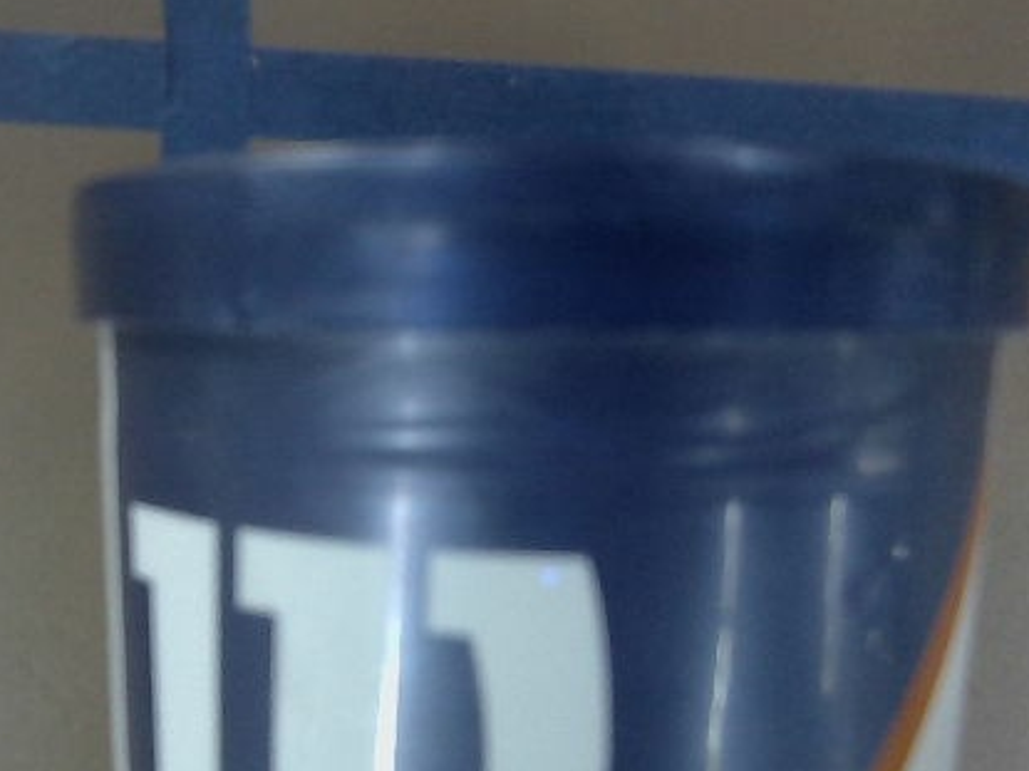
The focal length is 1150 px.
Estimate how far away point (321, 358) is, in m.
0.111
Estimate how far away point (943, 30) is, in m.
0.136
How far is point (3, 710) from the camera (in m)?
0.149
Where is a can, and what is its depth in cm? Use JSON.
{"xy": [539, 474], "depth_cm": 11.4}
